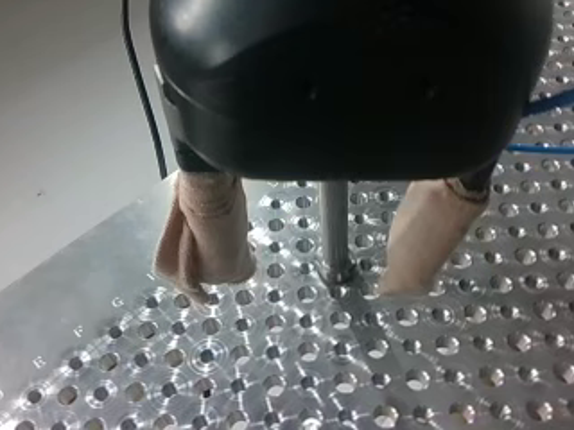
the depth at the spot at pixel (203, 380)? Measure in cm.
approximately 22.3 cm
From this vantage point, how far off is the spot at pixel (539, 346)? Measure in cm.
approximately 21.8 cm
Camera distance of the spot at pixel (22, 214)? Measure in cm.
approximately 126.9 cm
